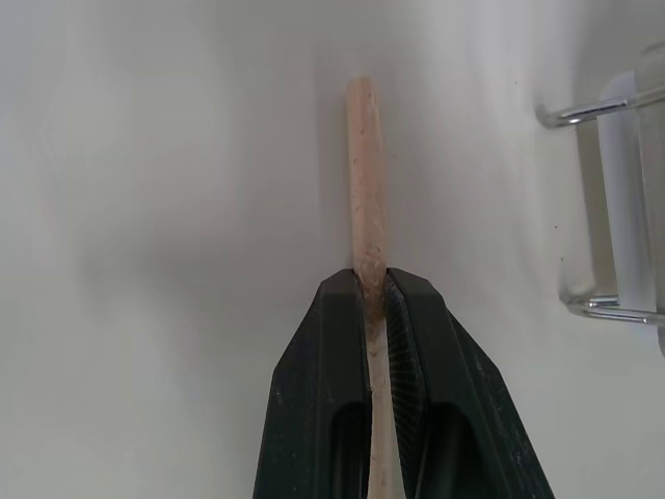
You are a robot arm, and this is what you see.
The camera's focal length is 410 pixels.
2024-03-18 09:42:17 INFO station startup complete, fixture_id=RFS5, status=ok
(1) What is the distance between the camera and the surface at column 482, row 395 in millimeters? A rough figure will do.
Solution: roughly 62 mm
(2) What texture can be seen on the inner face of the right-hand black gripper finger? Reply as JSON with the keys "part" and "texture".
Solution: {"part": "inner face of right gripper finger", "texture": "ridged"}
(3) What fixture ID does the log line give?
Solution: RFS5
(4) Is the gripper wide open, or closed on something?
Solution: Closed on something
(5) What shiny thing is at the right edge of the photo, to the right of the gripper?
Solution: Bent metal wire is to the right of the gripper.
